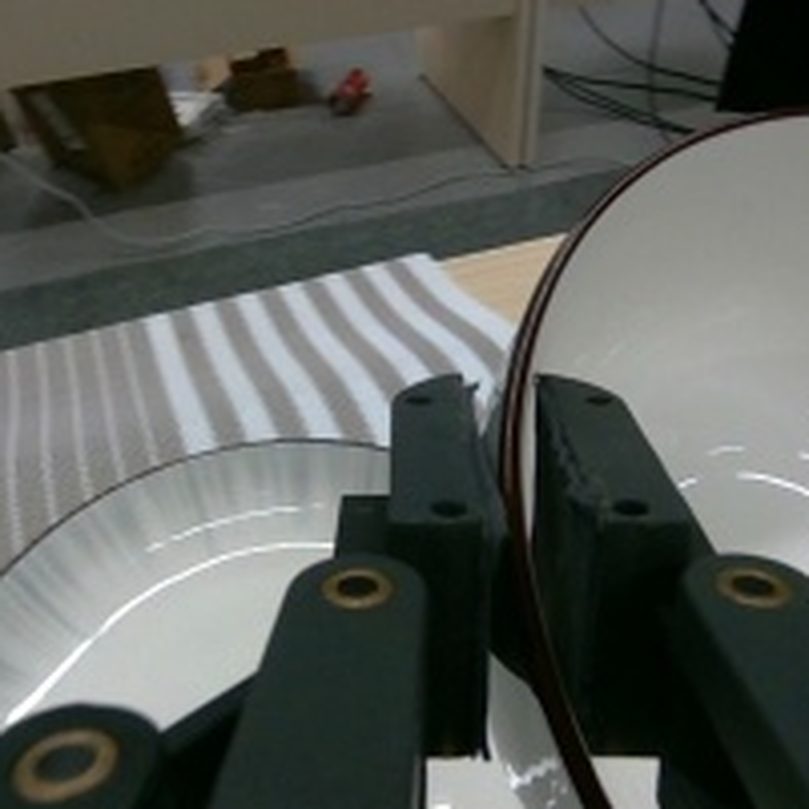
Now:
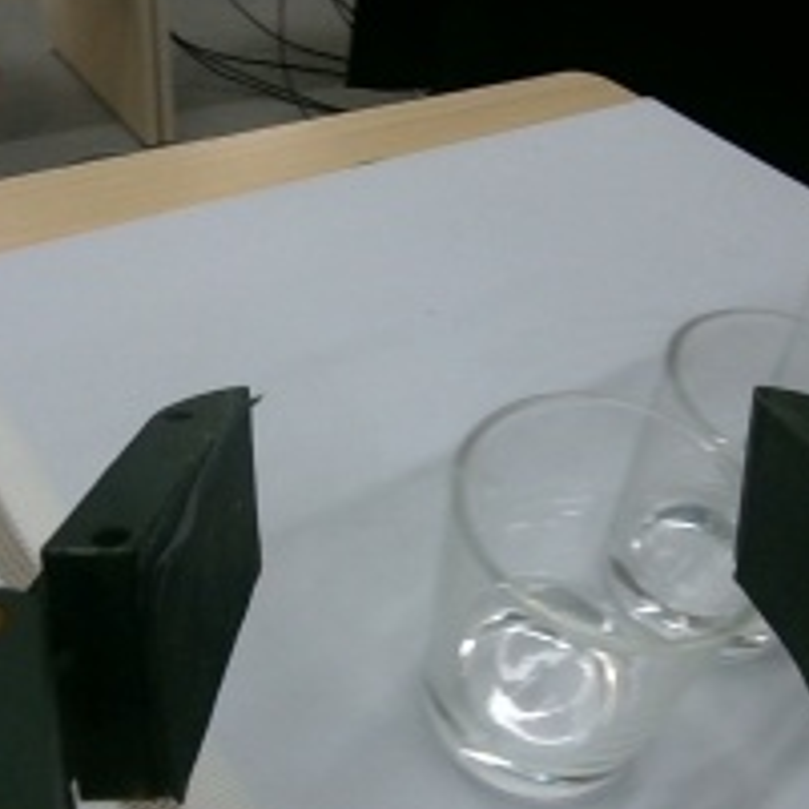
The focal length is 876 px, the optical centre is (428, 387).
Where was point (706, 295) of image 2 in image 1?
out of view
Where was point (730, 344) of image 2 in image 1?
out of view
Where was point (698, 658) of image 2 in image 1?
out of view
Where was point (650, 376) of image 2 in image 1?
out of view
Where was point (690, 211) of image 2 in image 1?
out of view
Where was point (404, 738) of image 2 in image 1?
out of view
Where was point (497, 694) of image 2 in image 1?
out of view
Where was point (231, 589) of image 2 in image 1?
on the gripper
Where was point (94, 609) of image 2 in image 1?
on the gripper
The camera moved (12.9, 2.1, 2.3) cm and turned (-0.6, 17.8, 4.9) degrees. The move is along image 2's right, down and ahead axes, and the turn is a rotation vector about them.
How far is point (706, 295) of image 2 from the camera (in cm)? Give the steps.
Same point in image 1: out of view, so can't triangulate
Depth ≈ 42.2 cm
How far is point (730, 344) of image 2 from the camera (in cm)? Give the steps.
Same point in image 1: out of view, so can't triangulate
Depth ≈ 26.2 cm
